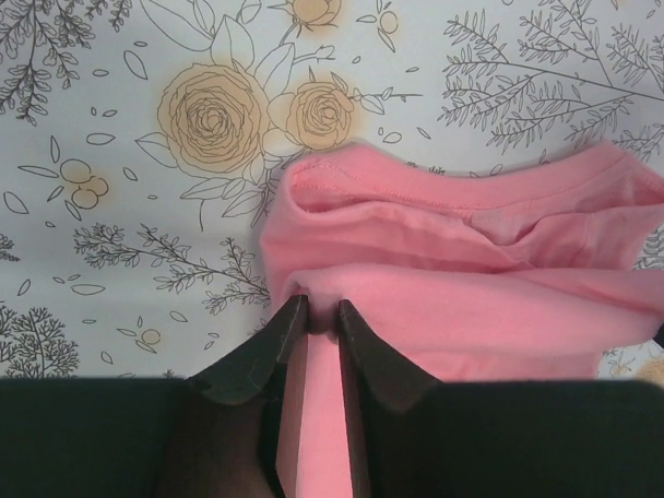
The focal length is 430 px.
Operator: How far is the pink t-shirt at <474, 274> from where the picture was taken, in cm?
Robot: 18.8 cm
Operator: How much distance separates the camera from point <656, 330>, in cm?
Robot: 21.2 cm
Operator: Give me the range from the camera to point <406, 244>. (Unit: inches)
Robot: 7.6 in
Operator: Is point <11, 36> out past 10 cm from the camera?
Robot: Yes
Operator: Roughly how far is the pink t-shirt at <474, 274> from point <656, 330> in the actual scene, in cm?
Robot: 10.5 cm
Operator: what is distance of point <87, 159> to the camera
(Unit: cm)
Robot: 14.6 cm
